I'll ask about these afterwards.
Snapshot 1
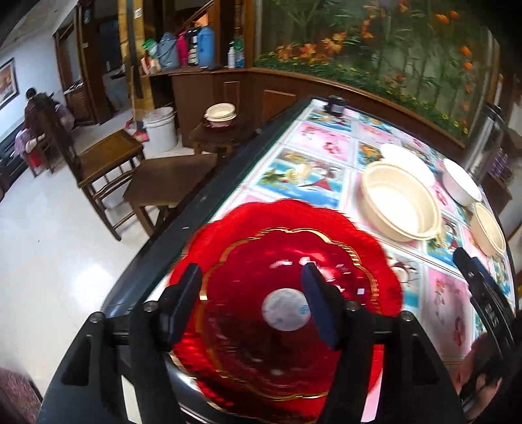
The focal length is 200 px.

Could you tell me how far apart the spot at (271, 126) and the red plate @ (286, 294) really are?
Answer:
36.9 centimeters
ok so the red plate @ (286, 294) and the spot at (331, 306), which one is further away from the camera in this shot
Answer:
the red plate @ (286, 294)
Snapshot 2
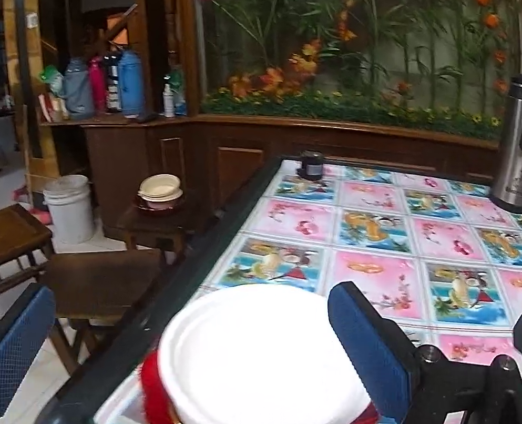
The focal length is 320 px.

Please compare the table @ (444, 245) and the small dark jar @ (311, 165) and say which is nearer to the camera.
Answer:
the table
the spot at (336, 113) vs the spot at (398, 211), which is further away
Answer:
the spot at (336, 113)
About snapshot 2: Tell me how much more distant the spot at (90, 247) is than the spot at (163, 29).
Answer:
23.2 centimeters
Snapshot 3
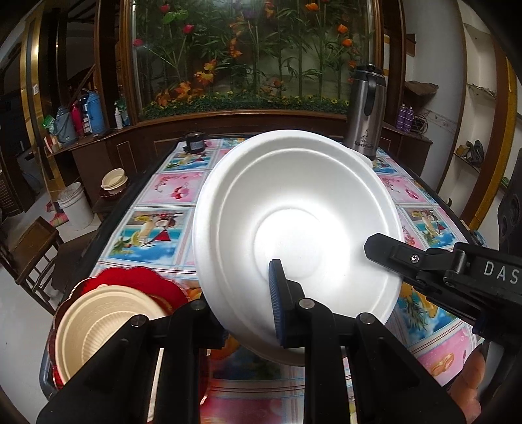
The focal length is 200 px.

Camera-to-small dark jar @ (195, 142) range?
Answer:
56.9 centimeters
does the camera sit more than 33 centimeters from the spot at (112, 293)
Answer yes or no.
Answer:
no
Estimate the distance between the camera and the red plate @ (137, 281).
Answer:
19.5 centimeters
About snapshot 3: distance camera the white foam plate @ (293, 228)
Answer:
14.0 centimeters
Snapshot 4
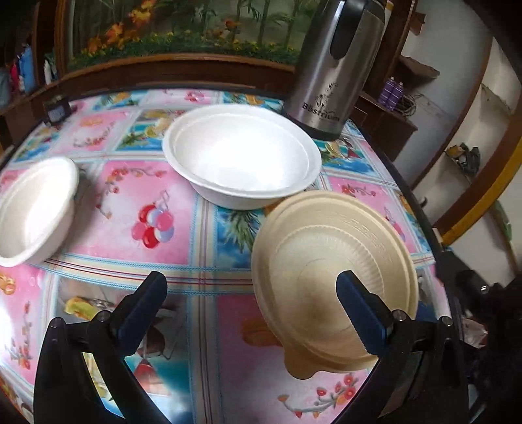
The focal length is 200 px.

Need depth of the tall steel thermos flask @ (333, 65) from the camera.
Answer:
22.1 centimeters
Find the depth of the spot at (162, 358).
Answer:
10.3 centimeters
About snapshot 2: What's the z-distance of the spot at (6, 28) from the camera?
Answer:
146.5 centimeters
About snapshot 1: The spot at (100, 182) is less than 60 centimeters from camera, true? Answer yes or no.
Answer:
no
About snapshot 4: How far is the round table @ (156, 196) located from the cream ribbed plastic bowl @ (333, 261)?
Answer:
18.3 centimeters
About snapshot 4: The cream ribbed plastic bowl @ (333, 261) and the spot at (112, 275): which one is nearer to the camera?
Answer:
the spot at (112, 275)
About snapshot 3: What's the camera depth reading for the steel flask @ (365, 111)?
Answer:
44.7 centimeters
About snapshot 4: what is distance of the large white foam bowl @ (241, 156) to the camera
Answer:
23.7 centimeters
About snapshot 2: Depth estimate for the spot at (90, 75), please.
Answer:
168.2 centimeters
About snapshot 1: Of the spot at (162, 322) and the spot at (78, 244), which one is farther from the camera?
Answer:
the spot at (78, 244)
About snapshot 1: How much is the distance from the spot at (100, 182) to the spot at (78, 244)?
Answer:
54.7 centimeters
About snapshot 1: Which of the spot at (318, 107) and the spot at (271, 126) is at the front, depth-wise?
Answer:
the spot at (271, 126)
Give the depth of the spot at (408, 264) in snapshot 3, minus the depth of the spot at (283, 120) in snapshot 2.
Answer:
-137.3 centimeters
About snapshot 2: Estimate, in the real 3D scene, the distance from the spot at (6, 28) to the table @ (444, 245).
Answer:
262.7 centimeters
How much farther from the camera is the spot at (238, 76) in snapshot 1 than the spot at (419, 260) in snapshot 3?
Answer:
111.2 centimeters
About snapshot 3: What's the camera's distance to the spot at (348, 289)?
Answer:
12.0 centimeters
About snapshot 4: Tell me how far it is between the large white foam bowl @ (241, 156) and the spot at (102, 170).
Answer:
17.5 centimeters
